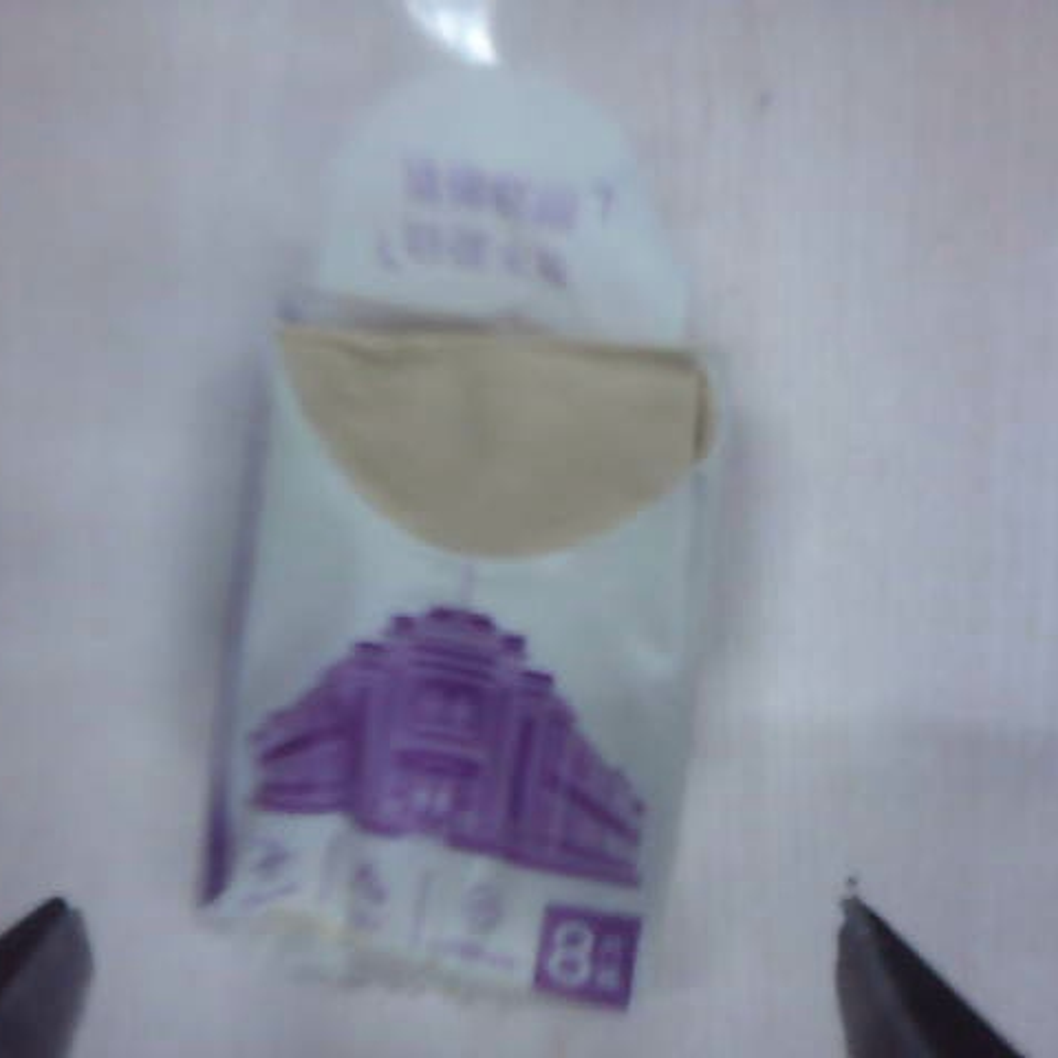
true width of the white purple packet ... 0.051 metres
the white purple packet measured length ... 0.114 metres
